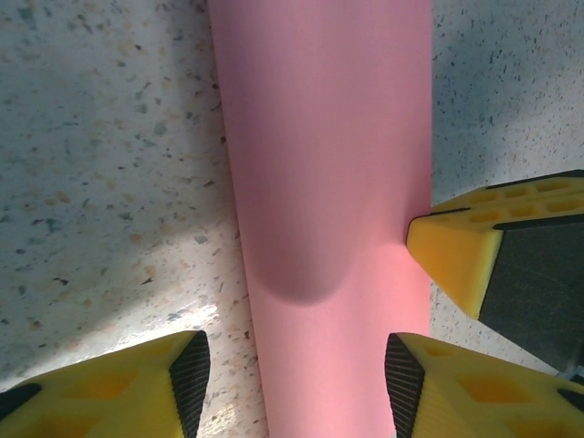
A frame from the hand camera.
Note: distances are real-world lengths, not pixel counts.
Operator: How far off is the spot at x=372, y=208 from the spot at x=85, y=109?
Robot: 9.4 centimetres.
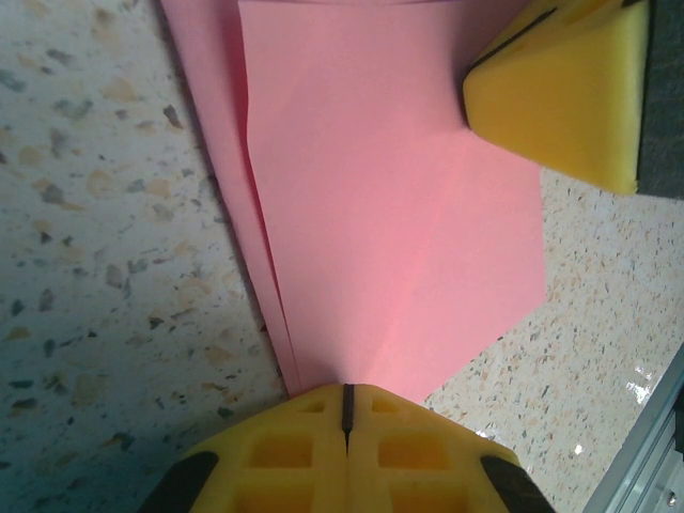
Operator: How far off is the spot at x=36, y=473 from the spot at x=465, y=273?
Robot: 10.0 centimetres.
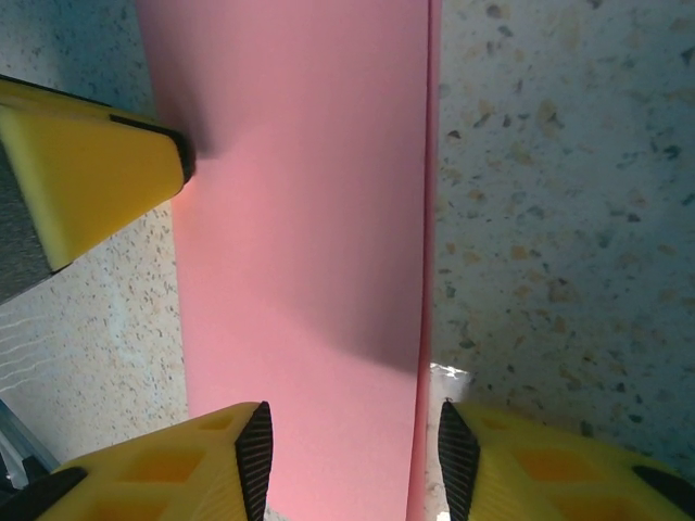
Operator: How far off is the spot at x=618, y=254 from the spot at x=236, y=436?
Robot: 7.0 centimetres.
